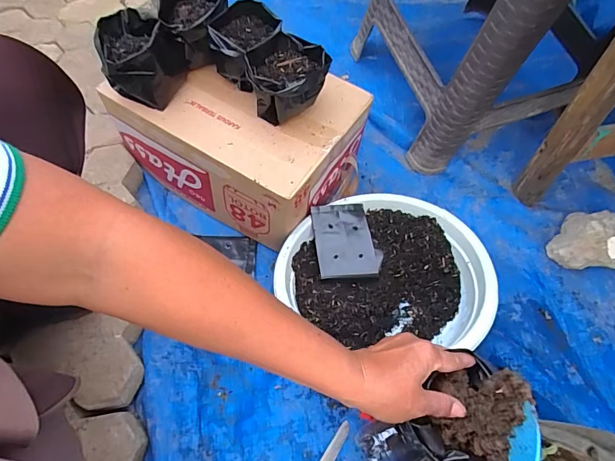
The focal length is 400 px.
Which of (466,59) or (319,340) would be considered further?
(466,59)

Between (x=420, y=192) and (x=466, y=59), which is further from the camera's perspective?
(x=420, y=192)

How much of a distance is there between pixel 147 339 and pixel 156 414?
113mm

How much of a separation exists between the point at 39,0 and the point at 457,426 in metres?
1.29

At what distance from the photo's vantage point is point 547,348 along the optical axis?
64.2 cm

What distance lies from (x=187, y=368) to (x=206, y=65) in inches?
18.77

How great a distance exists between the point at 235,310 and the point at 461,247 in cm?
46.3

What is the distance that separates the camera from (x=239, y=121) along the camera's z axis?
2.032ft

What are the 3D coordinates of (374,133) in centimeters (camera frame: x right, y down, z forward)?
(14.2, -20.4, 84.5)

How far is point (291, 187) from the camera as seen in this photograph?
0.56 m

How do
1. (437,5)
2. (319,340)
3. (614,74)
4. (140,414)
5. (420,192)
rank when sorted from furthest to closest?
(437,5) → (420,192) → (140,414) → (614,74) → (319,340)

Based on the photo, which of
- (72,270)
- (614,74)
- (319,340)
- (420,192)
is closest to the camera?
(72,270)

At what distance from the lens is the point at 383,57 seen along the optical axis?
2.929ft

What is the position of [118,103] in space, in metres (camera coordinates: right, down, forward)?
(-0.290, -0.194, 0.616)

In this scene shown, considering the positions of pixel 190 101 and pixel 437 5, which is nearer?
pixel 190 101

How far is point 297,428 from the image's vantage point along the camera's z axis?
22.30 inches

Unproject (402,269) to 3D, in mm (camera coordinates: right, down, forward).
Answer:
(157, 65, 663)

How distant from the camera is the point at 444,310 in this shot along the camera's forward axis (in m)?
0.63

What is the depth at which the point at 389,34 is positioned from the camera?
0.75 meters

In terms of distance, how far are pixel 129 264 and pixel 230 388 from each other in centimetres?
43.2

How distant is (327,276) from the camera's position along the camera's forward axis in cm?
63.8

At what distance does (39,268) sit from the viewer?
8.48 inches

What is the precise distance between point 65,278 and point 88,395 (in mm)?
396
